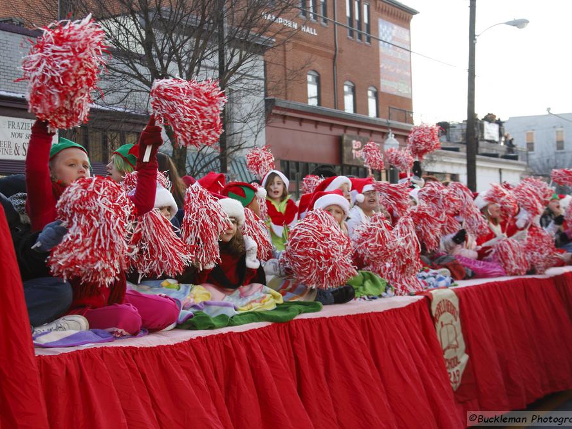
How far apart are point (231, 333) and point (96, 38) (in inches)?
62.4

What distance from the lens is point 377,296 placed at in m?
4.91

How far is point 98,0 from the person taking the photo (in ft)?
32.8

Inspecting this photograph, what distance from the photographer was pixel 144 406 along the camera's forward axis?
2.84 metres

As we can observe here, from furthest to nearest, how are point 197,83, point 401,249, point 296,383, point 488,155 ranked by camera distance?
point 488,155, point 401,249, point 296,383, point 197,83

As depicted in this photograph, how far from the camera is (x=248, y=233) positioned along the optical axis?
456cm

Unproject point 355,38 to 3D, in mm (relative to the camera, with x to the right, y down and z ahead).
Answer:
(2880, -7282, 29300)

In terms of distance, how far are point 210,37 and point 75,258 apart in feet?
28.1

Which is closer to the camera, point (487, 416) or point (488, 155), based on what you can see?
point (487, 416)

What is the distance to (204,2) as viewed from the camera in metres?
10.4

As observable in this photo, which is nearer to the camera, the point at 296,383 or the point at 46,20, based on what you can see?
the point at 296,383

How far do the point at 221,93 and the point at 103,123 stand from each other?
9.57m

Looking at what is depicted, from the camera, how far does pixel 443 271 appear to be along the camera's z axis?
6.22 metres

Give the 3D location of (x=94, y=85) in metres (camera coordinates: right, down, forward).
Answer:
(-0.73, -0.50, 2.69)

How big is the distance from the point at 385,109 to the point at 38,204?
28.7 metres

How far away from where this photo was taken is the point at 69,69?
2.54 m

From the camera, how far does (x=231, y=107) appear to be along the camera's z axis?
13.3 metres

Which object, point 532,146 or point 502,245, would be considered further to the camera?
point 532,146

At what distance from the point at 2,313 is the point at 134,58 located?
897 centimetres

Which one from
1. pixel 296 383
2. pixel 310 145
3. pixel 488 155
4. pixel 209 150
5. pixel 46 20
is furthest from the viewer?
pixel 488 155

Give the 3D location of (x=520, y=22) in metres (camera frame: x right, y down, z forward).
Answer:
(5.75, -4.71, 17.36)

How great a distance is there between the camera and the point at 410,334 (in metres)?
4.81

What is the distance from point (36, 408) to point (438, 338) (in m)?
3.35
